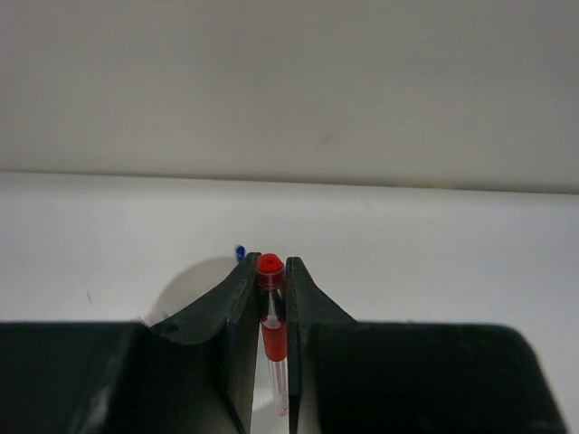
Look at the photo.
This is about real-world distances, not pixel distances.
Distance, the spot at pixel column 315, row 279 to the spot at pixel column 230, row 393? approximately 40.4 cm
Distance, the spot at pixel column 454, row 93 to the spot at pixel column 137, row 198? approximately 44.8 cm
Distance, the spot at pixel column 570, row 268 to the spot at pixel column 505, row 297? approximately 13.8 cm
